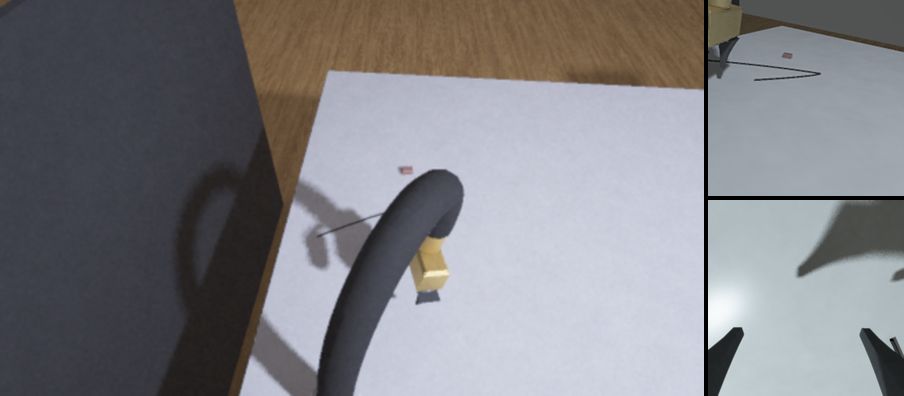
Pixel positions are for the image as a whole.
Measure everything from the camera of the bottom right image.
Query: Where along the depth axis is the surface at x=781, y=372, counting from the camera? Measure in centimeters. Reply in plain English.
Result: In camera coordinates, the surface at x=781, y=372 has a depth of 17.9 centimeters.
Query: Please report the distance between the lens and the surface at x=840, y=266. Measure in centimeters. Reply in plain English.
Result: The estimated depth of the surface at x=840, y=266 from the camera is 11.4 centimeters.
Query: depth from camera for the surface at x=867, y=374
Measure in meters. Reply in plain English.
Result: From the viewpoint of this photo, the surface at x=867, y=374 is 0.179 meters away.
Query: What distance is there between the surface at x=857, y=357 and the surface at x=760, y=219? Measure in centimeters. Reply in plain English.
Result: The segment joining the surface at x=857, y=357 and the surface at x=760, y=219 has a length of 18.3 centimeters.
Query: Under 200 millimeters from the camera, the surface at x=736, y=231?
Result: yep
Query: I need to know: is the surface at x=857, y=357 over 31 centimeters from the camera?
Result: nope
